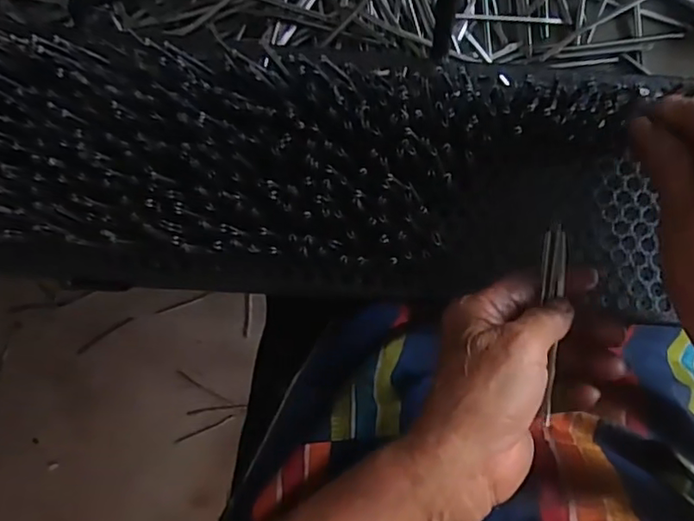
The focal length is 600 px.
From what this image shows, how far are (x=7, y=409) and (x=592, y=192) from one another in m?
1.000

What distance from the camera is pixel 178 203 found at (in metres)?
0.331

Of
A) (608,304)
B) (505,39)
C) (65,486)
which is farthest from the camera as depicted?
(65,486)

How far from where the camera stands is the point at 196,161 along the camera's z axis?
328 millimetres

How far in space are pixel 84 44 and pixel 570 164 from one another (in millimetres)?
279

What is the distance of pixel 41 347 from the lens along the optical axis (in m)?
1.019

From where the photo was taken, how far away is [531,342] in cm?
26.8

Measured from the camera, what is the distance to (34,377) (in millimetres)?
1022

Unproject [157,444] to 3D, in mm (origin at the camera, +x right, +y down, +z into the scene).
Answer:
(-293, 294, 985)

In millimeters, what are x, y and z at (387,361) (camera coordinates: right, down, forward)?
(33, 78, 455)

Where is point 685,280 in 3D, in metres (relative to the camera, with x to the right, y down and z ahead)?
(0.158, 0.010, 0.263)

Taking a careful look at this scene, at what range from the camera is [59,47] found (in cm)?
34.2

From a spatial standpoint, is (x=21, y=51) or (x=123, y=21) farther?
(x=123, y=21)

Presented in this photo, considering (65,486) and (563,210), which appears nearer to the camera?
(563,210)

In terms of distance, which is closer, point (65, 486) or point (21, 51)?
point (21, 51)

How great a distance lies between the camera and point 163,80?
1.097ft

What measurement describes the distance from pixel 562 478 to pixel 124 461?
0.832 m

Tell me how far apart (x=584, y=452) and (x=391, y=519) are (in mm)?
181

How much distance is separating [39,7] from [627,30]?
0.412 meters

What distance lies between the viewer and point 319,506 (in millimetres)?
262

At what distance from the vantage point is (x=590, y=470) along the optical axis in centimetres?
34.7

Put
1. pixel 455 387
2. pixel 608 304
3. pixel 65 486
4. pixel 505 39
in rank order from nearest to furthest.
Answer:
pixel 455 387, pixel 608 304, pixel 505 39, pixel 65 486

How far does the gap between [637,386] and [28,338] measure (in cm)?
93.6
